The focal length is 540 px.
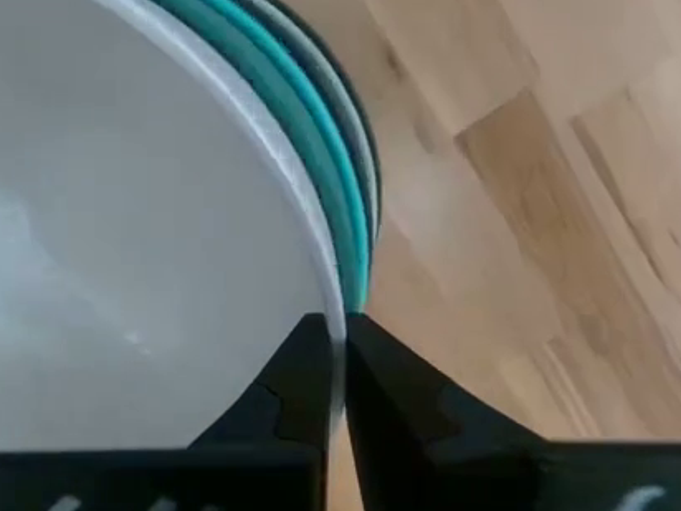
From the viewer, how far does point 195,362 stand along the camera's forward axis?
14.9 centimetres

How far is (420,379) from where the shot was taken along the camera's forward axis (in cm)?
7.8

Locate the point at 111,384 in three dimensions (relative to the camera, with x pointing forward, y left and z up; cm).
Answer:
(15.3, 6.7, -3.8)

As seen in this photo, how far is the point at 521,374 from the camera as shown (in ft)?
0.985

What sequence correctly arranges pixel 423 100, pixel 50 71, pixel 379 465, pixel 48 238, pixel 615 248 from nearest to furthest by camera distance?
pixel 379 465
pixel 50 71
pixel 48 238
pixel 423 100
pixel 615 248

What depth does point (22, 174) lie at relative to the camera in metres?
0.142

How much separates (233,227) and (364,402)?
0.207 ft

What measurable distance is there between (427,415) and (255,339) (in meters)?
0.077

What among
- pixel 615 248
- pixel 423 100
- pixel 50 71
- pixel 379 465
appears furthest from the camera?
pixel 615 248

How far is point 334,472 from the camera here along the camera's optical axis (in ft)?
1.122

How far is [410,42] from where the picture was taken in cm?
23.7

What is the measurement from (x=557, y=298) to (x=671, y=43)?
0.121 m

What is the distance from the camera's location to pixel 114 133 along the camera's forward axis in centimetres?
13.2

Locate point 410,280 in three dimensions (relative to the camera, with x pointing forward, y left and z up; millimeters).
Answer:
(284, -35, -13)

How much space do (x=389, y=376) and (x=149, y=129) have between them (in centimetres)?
8.8

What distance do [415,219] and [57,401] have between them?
179 millimetres

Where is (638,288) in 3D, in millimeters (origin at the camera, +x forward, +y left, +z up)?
(274, -143, -16)

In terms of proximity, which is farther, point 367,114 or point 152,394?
point 367,114

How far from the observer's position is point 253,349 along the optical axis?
0.138 m

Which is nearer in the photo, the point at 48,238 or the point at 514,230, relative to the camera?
the point at 48,238

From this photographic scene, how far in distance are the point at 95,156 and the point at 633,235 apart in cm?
23.8

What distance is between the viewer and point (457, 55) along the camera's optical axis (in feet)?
0.781
